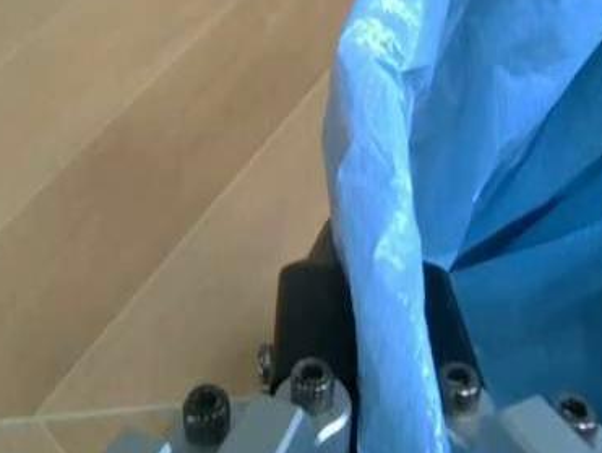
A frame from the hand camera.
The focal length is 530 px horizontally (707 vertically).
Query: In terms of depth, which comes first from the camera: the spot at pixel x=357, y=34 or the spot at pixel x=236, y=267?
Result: The spot at pixel x=357, y=34 is nearer the lens.
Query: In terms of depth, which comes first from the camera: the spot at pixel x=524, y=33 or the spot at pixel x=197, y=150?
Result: The spot at pixel x=524, y=33 is nearer the lens.
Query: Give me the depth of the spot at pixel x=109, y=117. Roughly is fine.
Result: It's about 56 cm away.
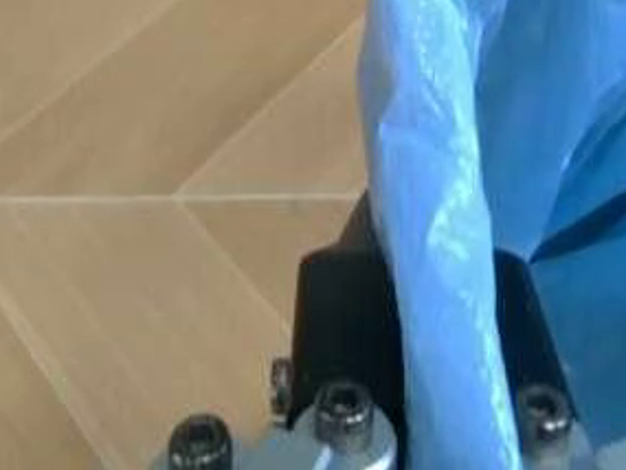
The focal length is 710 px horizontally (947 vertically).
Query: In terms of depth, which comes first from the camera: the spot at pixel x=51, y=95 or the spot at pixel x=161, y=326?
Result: The spot at pixel x=161, y=326 is nearer the lens.
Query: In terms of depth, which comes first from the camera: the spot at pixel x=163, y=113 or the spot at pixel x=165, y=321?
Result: The spot at pixel x=165, y=321 is nearer the lens.
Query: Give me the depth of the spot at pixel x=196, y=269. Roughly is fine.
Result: It's about 54 cm away.
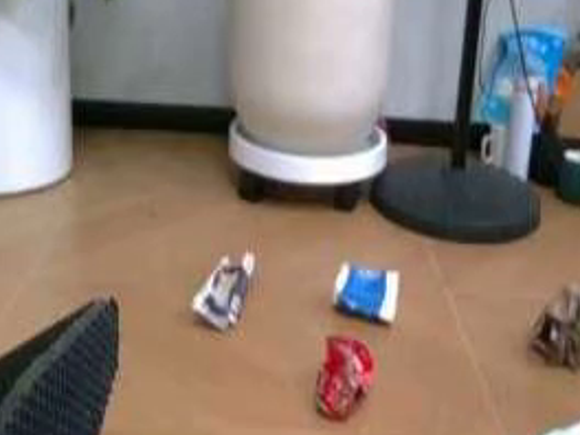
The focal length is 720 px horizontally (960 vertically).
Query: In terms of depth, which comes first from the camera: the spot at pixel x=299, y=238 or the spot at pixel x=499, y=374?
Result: The spot at pixel x=499, y=374 is nearer the lens.
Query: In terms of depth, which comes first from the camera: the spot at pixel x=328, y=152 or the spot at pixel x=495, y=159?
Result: The spot at pixel x=328, y=152 is nearer the lens.
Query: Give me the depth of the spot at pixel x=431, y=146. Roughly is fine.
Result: It's about 215 cm away.
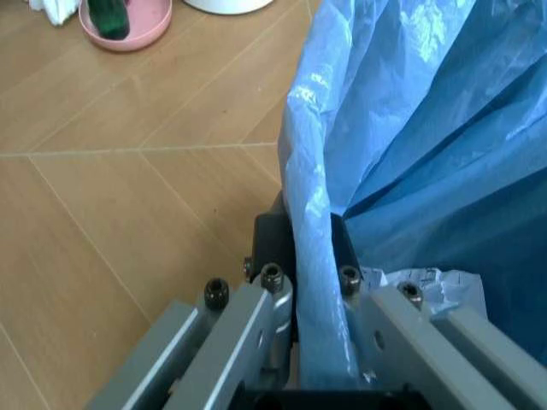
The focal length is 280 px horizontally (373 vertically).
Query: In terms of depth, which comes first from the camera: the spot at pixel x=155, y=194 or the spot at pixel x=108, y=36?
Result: The spot at pixel x=155, y=194 is nearer the lens.
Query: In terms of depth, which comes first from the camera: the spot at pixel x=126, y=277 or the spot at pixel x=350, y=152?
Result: The spot at pixel x=350, y=152 is nearer the lens.
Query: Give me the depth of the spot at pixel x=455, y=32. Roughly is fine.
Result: It's about 14 cm away.
